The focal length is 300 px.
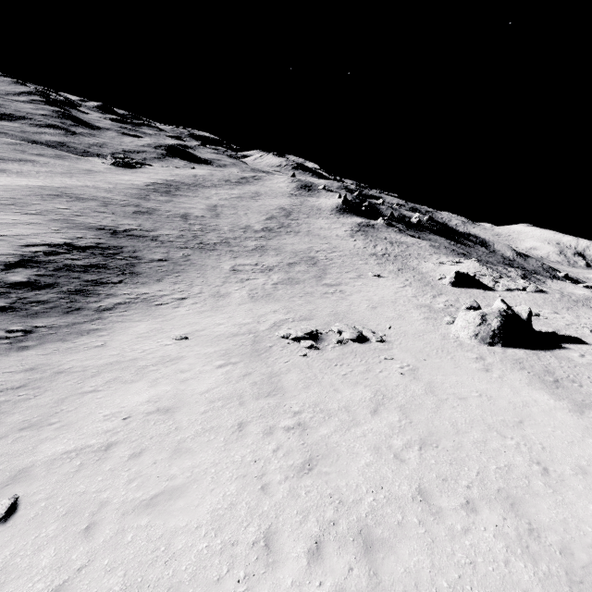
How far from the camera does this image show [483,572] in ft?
20.2

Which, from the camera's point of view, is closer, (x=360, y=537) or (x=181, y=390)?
(x=360, y=537)

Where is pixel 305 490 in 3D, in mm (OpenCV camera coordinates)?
(265, 5314, 8078)

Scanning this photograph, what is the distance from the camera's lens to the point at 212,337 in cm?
1886

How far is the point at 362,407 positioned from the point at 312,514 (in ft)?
17.0

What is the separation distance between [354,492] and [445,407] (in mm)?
6044

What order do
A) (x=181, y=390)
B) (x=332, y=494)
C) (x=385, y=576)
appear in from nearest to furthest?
(x=385, y=576)
(x=332, y=494)
(x=181, y=390)

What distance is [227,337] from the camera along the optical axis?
19016 millimetres

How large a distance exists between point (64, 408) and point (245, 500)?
328 inches

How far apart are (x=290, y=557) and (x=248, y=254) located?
4006cm

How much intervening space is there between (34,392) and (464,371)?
19.6 meters

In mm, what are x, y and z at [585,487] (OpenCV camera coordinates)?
(8041, 5339, 8234)

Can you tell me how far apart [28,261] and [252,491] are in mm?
26408

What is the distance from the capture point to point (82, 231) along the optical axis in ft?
111

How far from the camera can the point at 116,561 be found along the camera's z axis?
20.9ft

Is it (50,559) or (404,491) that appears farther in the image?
(404,491)

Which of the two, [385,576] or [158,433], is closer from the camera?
[385,576]

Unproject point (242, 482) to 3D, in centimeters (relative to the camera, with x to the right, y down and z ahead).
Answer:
(-150, 526, 836)

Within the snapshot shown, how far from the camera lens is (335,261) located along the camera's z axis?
48.6 meters

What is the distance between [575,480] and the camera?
8492 mm

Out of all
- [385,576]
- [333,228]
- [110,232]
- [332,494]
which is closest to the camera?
[385,576]

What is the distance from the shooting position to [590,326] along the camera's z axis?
25.2 m

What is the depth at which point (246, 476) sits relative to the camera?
28.0ft
